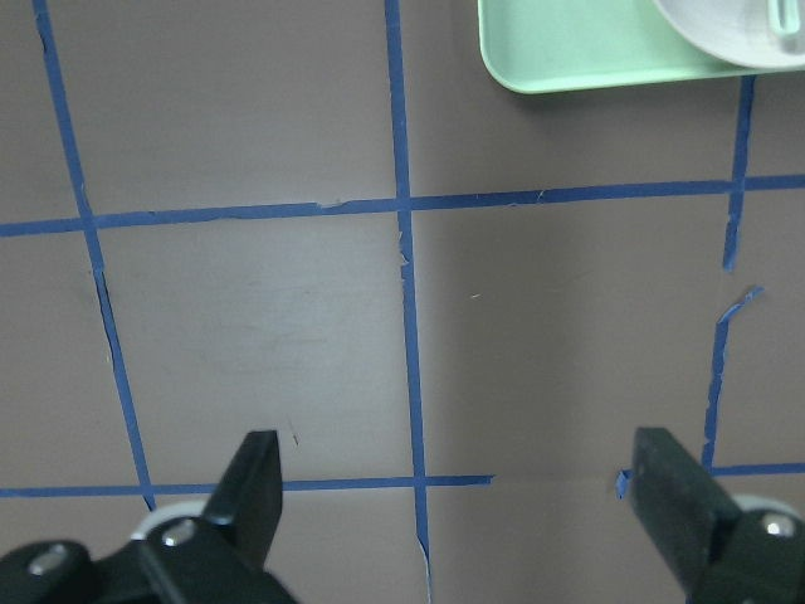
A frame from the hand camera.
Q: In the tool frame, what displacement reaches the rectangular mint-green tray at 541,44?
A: Right: 69 mm / up: 158 mm / forward: 277 mm.
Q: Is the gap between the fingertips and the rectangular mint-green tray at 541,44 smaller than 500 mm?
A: Yes.
